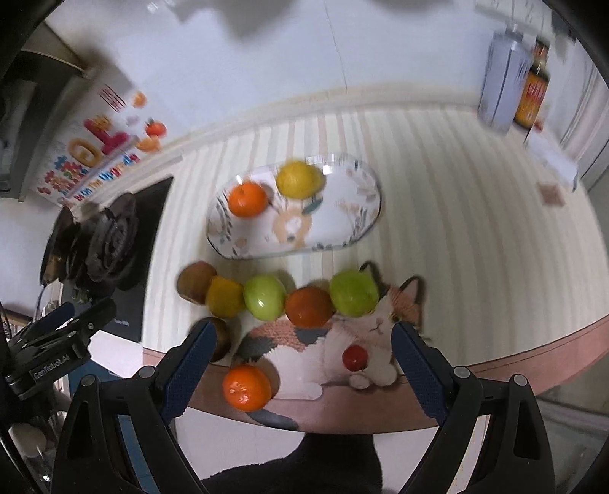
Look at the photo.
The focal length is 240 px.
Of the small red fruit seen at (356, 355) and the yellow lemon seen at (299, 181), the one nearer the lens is the small red fruit.
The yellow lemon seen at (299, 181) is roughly 63 mm across.
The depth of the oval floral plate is 329 mm.
